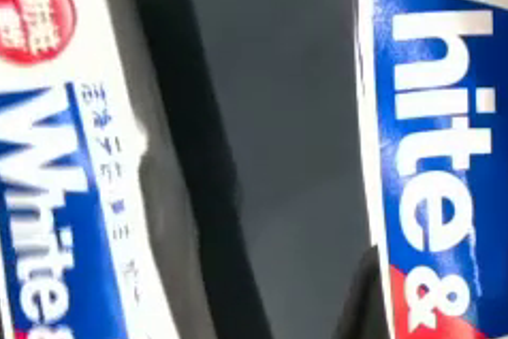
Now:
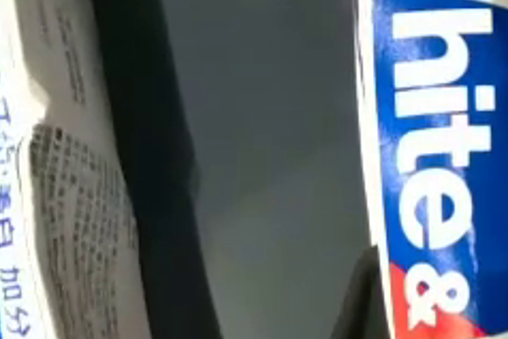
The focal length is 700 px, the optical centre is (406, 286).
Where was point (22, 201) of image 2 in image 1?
[135, 211]
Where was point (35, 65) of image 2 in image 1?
[137, 108]
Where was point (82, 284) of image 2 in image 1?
[172, 273]
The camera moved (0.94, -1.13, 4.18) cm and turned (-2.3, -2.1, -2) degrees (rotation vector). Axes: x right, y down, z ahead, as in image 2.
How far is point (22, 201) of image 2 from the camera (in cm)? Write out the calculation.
Same point in image 1: (135, 211)
Lens distortion: small
With the camera's turn undone = (135, 211) rotated by (2.3, 2.1, 2) degrees = (166, 175)
Parallax in x = 166 - 22 = 144 px
Pixels from centre = 166 - 406 = -240 px
Depth = (focal length * move right - pixels from centre * move ahead) / parallax = (700 * 0.94 - (-240) * 4.18) / 144 = (658 - (-1003.2)) / 144 = 1661.2 / 144 = 11.5 cm
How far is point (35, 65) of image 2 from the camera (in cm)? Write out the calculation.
Same point in image 1: (137, 108)
Lens distortion: small
With the camera's turn undone = (137, 108) rotated by (2.3, 2.1, 2) degrees = (170, 71)
Parallax in x = 170 - 35 = 135 px
Pixels from centre = 170 - 406 = -236 px
Depth = (focal length * move right - pixels from centre * move ahead) / parallax = (700 * 0.94 - (-236) * 4.18) / 135 = (658 - (-986.48)) / 135 = 1644.48 / 135 = 12.2 cm
